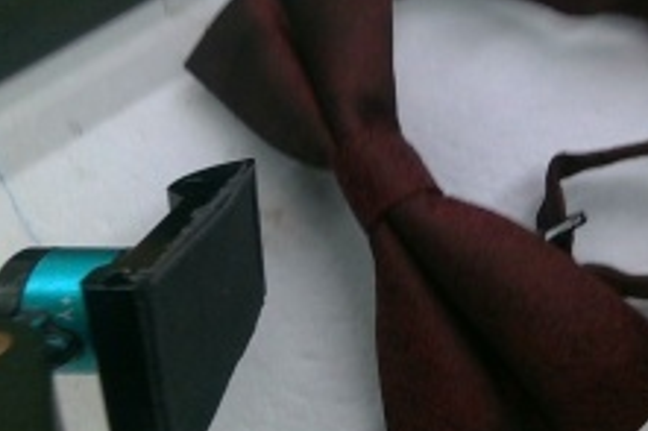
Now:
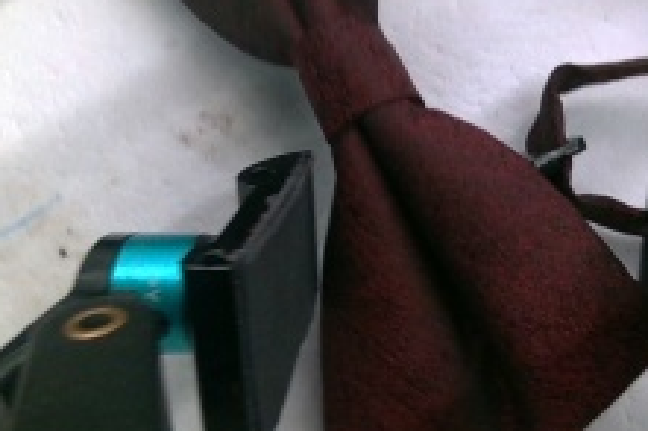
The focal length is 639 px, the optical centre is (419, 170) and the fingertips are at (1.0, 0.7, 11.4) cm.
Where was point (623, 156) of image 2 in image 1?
[617, 231]
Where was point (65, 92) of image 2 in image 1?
[146, 195]
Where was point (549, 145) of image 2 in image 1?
[554, 221]
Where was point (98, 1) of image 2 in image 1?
[172, 120]
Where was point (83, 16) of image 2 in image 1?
[160, 132]
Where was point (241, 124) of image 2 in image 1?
[289, 218]
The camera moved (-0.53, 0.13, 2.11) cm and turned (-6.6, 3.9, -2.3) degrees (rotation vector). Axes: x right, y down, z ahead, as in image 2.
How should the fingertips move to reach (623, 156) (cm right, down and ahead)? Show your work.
Same point in image 1: (617, 231)
Lens distortion: small
Corrected for the turn = (617, 231) rotated by (6.6, -3.9, 2.3) degrees = (568, 164)
Parallax in x = 568 - 623 = -55 px
Pixels from centre = 568 - 419 = 149 px
Depth = (focal length * move right - pixels from centre * move ahead) / parallax = (639 * (-0.53) - 149 * 2.11) / (-55) = (-338.67 - 314.39) / (-55) = -653.06 / (-55) = 11.9 cm
Right of the camera = (x - centre x) * depth / focal length = (623 - 419) * 11.9 / 639 = 3.8 cm
Down from the camera = (y - centre y) * depth / focal length = (156 - 170) * 11.9 / 639 = -0.3 cm
From the fingertips = (right, down, depth) - fingertips = (3.8, -0.3, 11.9) - (1.0, 0.7, 11.4) = (2.8, -1.0, 0.5) cm
Between the fingers? maybe
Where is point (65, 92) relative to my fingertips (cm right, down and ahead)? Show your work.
Same point in image 1: (146, 195)
Lens distortion: small
Corrected for the turn = (146, 195) rotated by (6.6, -3.9, 2.3) degrees = (93, 109)
Parallax in x = 93 - 65 = 28 px
Pixels from centre = 93 - 419 = -326 px
Depth = (focal length * move right - pixels from centre * move ahead) / parallax = (639 * (-0.53) - (-326) * 2.11) / 28 = (-338.67 - (-687.86)) / 28 = 349.19 / 28 = 12.5 cm
Right of the camera = (x - centre x) * depth / focal length = (65 - 419) * 12.5 / 639 = -6.9 cm
Down from the camera = (y - centre y) * depth / focal length = (92 - 170) * 12.5 / 639 = -1.5 cm
From the fingertips = (right, down, depth) - fingertips = (-6.9, -1.5, 12.5) - (1.0, 0.7, 11.4) = (-7.9, -2.2, 1.1) cm
Between the fingers? no
